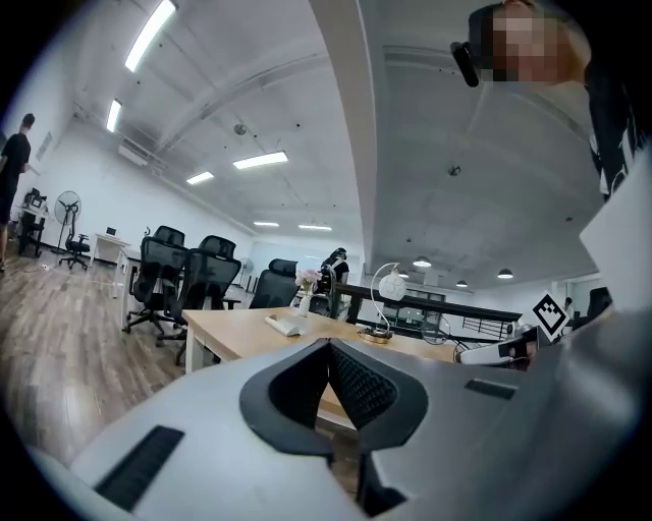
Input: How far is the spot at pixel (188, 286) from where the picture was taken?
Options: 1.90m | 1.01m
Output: 1.01m
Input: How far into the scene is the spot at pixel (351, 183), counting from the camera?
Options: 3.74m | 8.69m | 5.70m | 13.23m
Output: 3.74m
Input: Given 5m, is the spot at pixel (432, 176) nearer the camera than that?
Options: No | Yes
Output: Yes
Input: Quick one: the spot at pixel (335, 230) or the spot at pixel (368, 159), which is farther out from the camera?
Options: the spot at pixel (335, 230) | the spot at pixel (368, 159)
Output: the spot at pixel (335, 230)
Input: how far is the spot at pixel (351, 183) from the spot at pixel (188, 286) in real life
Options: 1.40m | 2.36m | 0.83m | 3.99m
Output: 3.99m
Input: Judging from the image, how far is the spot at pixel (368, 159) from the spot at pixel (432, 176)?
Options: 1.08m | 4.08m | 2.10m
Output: 2.10m
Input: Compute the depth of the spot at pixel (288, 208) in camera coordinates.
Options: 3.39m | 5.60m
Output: 5.60m
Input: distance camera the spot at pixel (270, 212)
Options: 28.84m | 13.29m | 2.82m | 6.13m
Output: 6.13m
